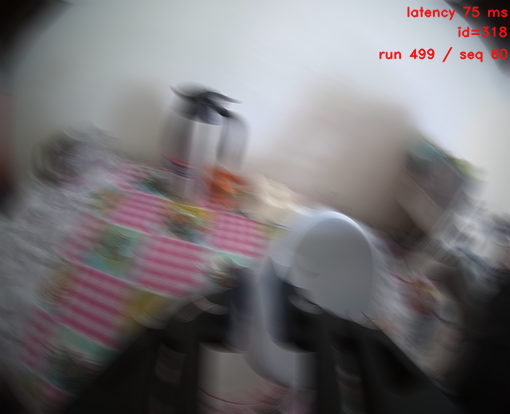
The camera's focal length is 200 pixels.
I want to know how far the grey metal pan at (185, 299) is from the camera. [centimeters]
About 25.0 cm from the camera.
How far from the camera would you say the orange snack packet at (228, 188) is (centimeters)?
Looks like 50.5 cm.
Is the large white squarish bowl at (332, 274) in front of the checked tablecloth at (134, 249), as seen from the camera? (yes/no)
yes
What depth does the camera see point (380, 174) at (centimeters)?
Approximately 62.0 cm.
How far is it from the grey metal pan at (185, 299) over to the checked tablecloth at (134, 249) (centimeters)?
17.4 cm or so.
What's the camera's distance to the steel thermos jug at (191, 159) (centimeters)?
I'd estimate 40.8 cm.
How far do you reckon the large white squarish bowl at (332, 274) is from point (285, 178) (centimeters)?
Around 51.9 cm.
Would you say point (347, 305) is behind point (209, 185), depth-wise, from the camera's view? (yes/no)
no
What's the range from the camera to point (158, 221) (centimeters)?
The camera is 40.3 cm from point (158, 221).
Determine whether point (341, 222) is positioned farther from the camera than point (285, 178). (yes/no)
no
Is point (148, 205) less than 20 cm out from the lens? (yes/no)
no
